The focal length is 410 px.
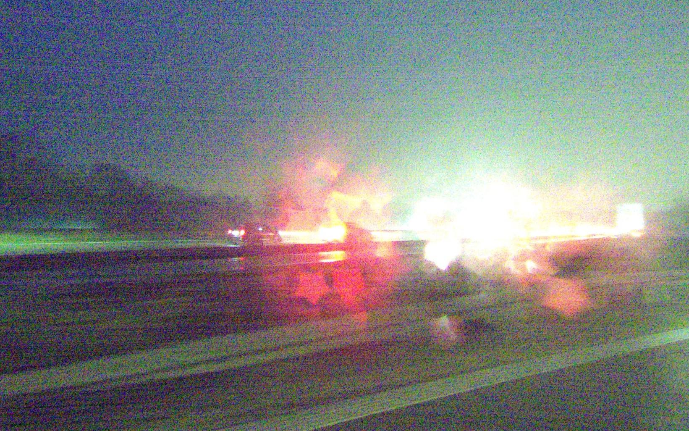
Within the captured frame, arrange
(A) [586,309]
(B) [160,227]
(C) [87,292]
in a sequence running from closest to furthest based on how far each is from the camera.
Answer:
(A) [586,309] → (C) [87,292] → (B) [160,227]

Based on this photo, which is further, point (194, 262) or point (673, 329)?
point (194, 262)

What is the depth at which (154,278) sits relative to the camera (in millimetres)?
9769

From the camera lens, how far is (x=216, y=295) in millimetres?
8317

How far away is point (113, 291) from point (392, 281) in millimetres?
6414

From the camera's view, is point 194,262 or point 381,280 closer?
point 381,280

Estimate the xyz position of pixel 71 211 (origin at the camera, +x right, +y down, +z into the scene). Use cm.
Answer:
(-3275, -52, 4965)

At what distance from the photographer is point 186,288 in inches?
349

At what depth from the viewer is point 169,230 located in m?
30.4

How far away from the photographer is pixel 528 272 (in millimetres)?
13197

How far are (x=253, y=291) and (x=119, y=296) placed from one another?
2.53 meters

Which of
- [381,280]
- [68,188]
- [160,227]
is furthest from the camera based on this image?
[68,188]

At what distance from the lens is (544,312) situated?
662 centimetres

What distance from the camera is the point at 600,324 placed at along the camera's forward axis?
5887mm

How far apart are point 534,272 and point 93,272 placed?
1286 cm

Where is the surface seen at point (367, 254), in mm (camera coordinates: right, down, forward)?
(1035, 1681, 18408)

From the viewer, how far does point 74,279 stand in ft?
30.5

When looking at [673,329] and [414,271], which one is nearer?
[673,329]

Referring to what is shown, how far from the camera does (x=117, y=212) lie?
5523 cm

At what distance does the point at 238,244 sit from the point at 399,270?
5.09 meters

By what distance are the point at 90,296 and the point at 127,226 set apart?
22783 mm

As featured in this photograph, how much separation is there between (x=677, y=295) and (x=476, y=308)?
650 cm

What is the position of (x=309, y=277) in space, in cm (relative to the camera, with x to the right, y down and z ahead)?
(-92, 158, 1090)
